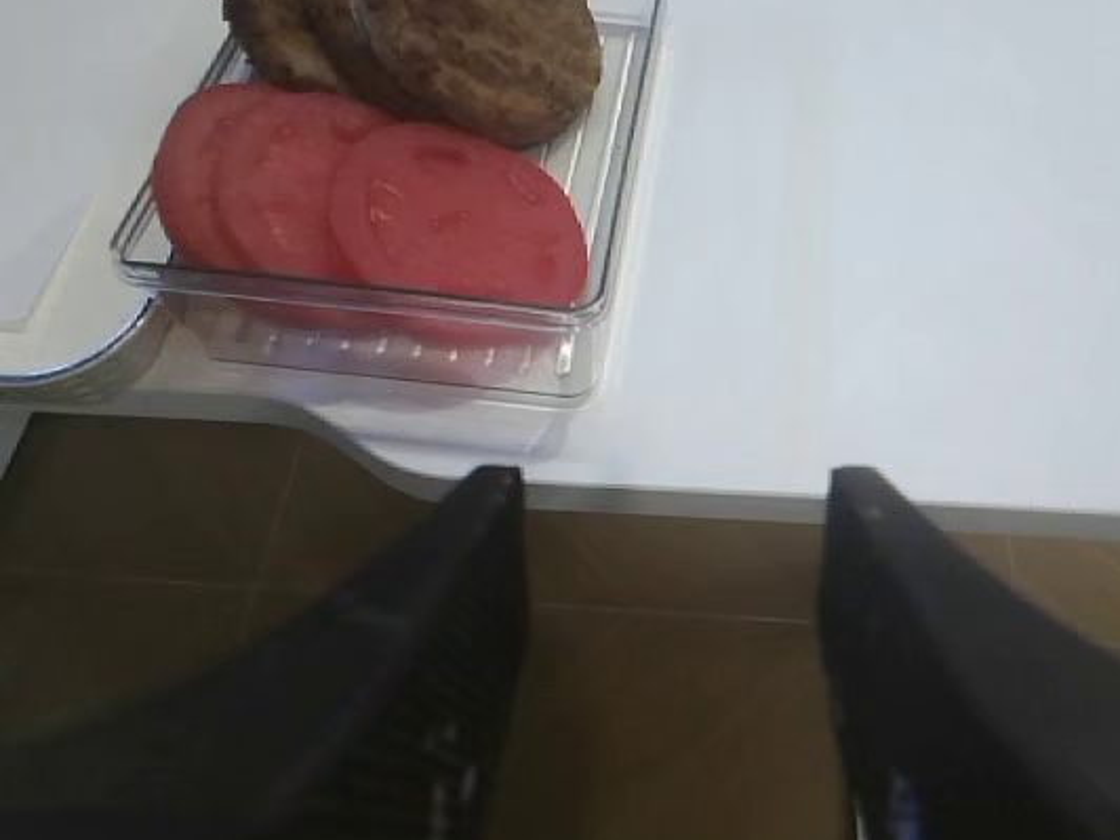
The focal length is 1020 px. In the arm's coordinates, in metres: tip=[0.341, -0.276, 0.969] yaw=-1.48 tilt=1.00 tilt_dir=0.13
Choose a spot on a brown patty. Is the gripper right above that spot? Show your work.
Brown patty: at (474, 15)
Going straight down, the gripper lands at: (700, 805)
Gap right in the image ≈ -0.073 m
Gap up in the image ≈ 0.236 m
Image right, in the arm's axes = (cos(yaw), sin(yaw)) = (cos(-1.48), sin(-1.48)) = (0.091, -0.996)
Image up, in the arm's axes = (-sin(yaw), cos(yaw)) = (0.996, 0.091)
Move = gap right * image right + gap up * image up = -0.073 * (0.091, -0.996) + 0.236 * (0.996, 0.091) = (0.228, 0.094) m
Target = tip + move = (0.341, -0.276) + (0.228, 0.094) = (0.569, -0.182) m
Length of the move = sqrt(0.228^2 + 0.094^2) = 0.247 m
Lined up (within 0.02 m)? 0.247 >= 0.02, so no
